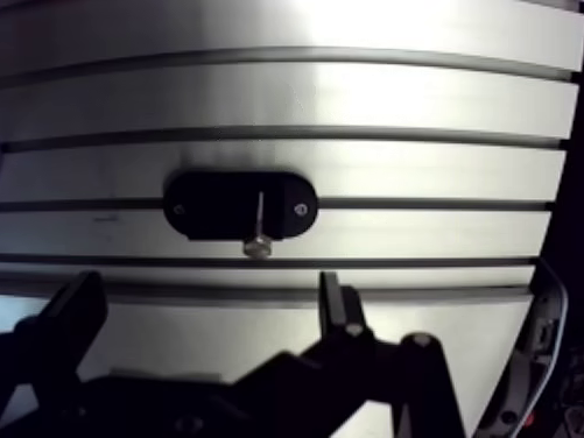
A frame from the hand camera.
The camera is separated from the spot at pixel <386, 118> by 0.271 m.
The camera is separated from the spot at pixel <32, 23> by 0.239 m.
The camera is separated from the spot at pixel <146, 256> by 0.325 m.
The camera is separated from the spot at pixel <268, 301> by 0.334 m.
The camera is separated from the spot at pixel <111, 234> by 0.317 m.
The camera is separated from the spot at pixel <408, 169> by 0.288 m.
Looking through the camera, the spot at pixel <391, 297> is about 0.333 m away.
